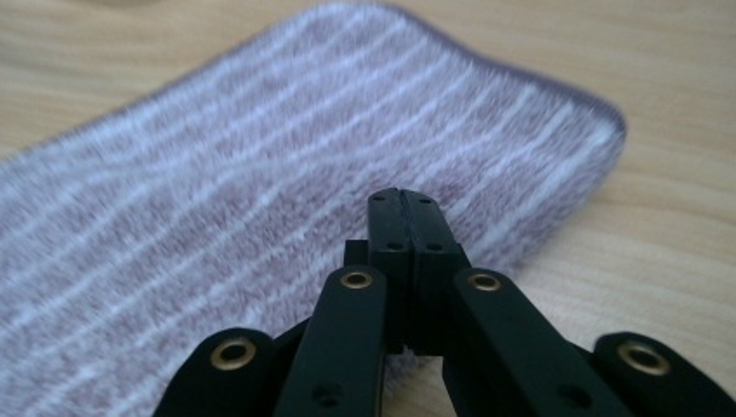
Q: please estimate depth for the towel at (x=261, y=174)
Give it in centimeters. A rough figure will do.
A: about 13 centimeters
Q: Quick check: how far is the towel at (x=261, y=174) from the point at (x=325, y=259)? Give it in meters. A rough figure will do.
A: about 0.05 meters
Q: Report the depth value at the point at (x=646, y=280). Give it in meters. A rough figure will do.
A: about 0.12 meters
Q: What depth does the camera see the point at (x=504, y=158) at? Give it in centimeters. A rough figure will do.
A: about 13 centimeters
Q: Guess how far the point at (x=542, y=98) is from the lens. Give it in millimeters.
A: about 140 millimeters
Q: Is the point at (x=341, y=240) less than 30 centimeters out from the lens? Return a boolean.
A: true
